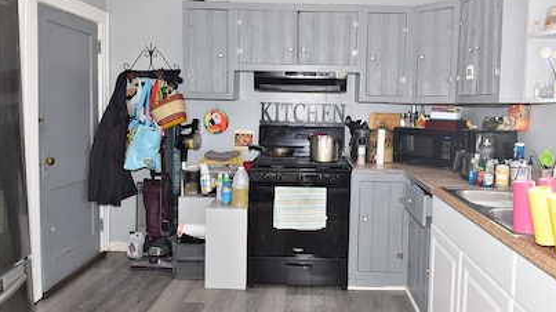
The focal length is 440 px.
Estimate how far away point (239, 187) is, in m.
3.29
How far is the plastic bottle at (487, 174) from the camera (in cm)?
250.7
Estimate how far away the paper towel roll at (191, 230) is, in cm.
329.1
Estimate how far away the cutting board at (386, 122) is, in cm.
376.6
